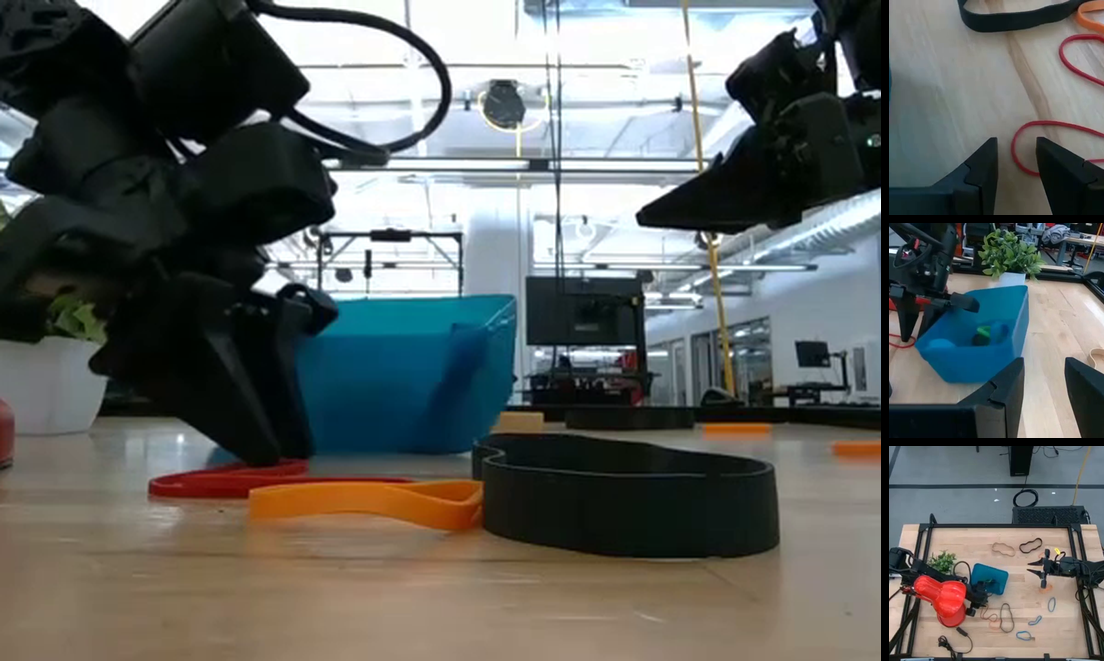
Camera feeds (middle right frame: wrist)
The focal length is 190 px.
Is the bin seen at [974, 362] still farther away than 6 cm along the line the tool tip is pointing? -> yep
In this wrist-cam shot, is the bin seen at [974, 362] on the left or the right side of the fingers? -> left
